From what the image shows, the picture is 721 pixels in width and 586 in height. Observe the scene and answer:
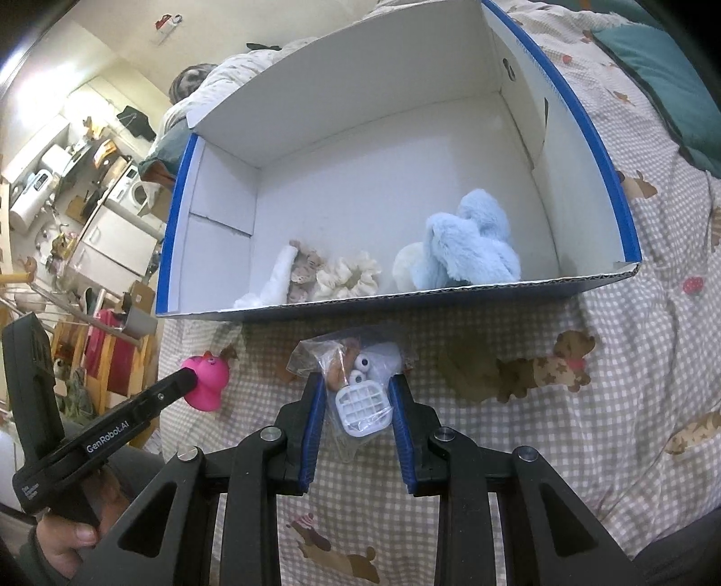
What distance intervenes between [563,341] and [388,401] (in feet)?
0.442

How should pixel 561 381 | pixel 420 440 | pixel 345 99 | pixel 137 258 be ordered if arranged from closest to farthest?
pixel 420 440 < pixel 561 381 < pixel 345 99 < pixel 137 258

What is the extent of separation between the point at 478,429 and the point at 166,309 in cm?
28.0

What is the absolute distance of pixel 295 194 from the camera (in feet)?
0.982

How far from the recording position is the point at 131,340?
123.4cm

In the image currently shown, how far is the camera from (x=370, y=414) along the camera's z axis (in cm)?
10.9

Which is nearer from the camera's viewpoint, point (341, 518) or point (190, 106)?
point (341, 518)

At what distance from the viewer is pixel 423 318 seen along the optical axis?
0.213 m

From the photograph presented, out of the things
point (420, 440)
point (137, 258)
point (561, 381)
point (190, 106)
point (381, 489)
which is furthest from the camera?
point (137, 258)

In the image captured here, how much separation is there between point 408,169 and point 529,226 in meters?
0.122

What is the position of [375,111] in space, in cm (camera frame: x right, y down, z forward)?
(1.9, -21.9, 24.3)

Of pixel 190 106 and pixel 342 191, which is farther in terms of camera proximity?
pixel 190 106

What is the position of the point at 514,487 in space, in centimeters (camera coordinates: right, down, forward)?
(4.2, 4.7, 5.5)

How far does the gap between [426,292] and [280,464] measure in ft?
0.253

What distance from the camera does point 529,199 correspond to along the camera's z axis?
18.1 centimetres

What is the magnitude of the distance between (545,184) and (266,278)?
0.966 feet

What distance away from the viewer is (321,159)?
0.942 ft

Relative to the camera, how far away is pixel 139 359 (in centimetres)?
118.1

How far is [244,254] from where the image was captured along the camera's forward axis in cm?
31.8

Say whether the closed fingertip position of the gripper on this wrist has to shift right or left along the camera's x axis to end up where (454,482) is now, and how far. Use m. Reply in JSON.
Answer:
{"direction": "right", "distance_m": 0.023}

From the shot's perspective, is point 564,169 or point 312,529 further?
point 312,529

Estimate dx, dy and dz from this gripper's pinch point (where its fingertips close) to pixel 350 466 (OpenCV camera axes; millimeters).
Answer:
(-7, 72, 46)

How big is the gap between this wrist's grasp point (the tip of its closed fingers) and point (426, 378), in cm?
8.1

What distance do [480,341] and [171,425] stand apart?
37.6 cm

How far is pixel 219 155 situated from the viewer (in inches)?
10.90

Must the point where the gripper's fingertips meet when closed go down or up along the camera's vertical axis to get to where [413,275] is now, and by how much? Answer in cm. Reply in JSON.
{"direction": "up", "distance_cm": 6.0}

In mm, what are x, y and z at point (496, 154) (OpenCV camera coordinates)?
(123, -140, 195)
